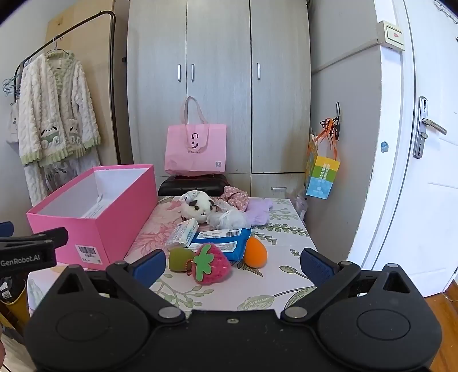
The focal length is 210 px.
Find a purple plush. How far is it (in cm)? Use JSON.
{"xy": [256, 213], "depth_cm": 45.0}
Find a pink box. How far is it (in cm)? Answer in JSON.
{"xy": [116, 213], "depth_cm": 33.3}
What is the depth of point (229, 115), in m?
1.102
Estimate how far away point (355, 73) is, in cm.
60.4
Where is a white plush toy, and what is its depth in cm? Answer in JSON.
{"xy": [197, 205], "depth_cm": 44.0}
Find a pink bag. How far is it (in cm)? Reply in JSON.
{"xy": [196, 147], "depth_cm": 105.1}
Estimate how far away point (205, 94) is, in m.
1.043
